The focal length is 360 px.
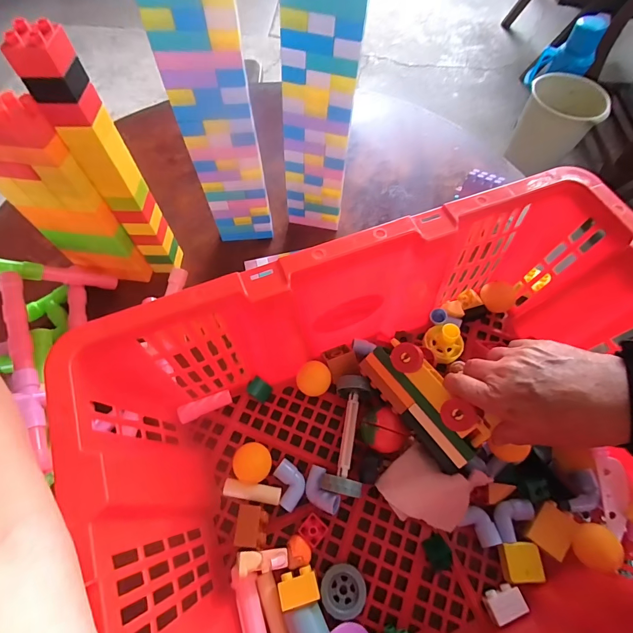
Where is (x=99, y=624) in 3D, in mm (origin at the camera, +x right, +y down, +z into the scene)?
(-113, 160, 188)

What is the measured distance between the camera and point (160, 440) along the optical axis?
33.5 cm

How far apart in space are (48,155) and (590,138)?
1490 millimetres

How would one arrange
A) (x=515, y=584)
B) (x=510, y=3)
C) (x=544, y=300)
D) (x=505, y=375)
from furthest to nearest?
(x=510, y=3)
(x=544, y=300)
(x=515, y=584)
(x=505, y=375)

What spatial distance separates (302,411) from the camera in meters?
0.386

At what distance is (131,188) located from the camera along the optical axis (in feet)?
1.164

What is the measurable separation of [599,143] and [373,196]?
3.525 ft

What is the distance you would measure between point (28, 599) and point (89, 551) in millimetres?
66

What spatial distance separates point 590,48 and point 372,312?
1.255m

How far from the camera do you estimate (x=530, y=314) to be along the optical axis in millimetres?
407

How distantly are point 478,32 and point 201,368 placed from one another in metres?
1.914

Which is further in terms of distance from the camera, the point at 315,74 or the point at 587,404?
the point at 315,74

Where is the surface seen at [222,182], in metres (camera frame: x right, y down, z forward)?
(-0.107, -0.152, 0.412)

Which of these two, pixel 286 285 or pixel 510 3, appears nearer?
pixel 286 285

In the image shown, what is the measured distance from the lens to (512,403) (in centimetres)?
26.2

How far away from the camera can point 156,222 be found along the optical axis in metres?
0.407

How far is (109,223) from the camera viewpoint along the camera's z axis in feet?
1.261

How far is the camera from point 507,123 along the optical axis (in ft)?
4.270

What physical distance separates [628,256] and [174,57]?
16.10 inches

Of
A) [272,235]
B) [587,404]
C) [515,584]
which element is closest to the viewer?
[587,404]

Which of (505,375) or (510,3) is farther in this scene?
(510,3)

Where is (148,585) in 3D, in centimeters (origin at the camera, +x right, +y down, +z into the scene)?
(-10.9, 17.4, 23.4)

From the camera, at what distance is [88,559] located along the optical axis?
0.656ft
